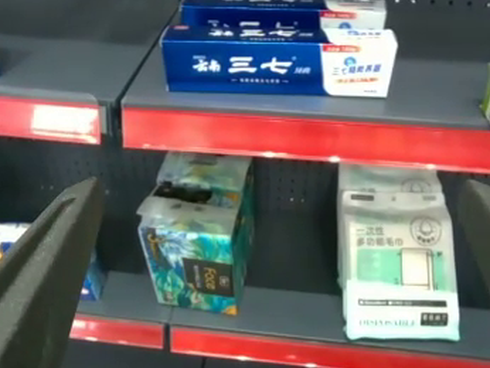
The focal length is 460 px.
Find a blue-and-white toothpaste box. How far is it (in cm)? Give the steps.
Location: (215, 10)
Edge pixels: (181, 10), (385, 15)
Size in the image = sqrt((385 - 181)^2 + (15 - 10)^2) = 204 px
True size ≈ 22.6 cm
Depth = focal length * true size / size in the image = 460 * 22.6 / 204 = 51.0 cm
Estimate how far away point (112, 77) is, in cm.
50.1
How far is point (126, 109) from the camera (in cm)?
46.2
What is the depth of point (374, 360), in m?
0.701
